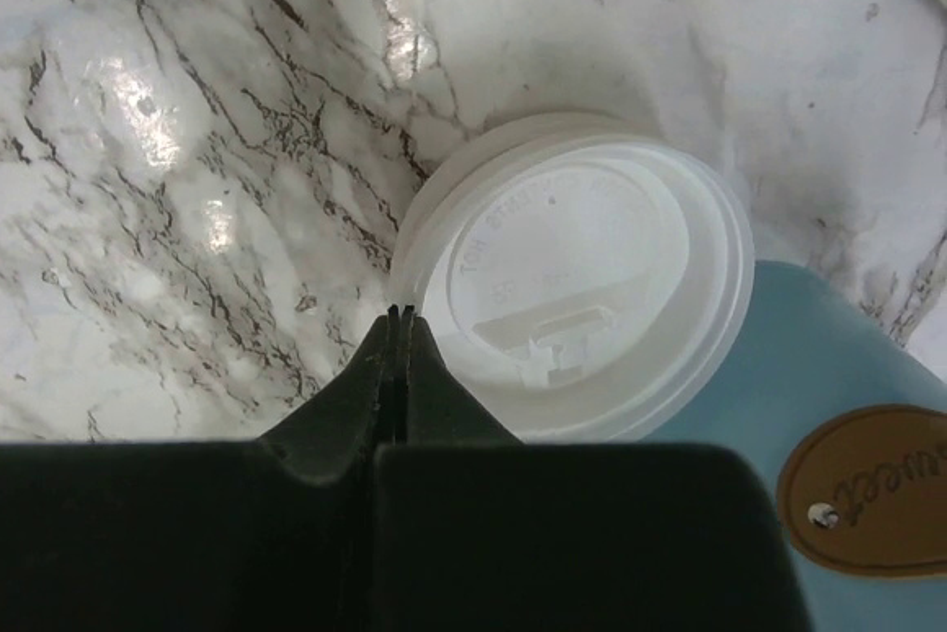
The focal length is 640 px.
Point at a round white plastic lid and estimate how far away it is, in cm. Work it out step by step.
Position in the image: (588, 273)
Endpoints: (460, 151), (698, 389)
Apparent span = √((698 − 460)² + (389 − 151)²) = 337 px
Real span ≈ 9.6 cm
Distance from the camera = focal length × real span / apparent span = 640 × 9.6 / 337 = 18.2 cm
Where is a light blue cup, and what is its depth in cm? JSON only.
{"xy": [817, 371], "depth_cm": 18.1}
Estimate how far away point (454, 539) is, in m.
0.03
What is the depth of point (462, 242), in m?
0.17
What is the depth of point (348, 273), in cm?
19.1
